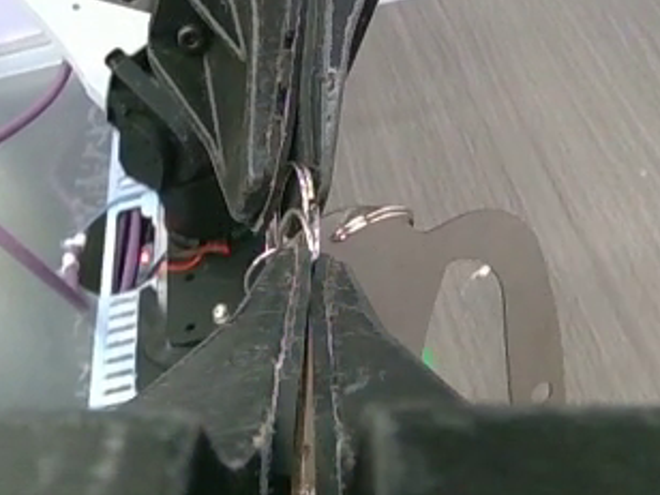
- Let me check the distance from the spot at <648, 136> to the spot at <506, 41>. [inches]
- 5.9 in
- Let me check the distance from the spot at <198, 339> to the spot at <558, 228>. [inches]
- 9.0 in
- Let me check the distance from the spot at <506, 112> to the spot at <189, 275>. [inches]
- 9.9 in
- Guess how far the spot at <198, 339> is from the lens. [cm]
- 49.9 cm
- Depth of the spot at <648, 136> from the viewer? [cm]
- 55.5 cm
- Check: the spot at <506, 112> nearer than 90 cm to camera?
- Yes
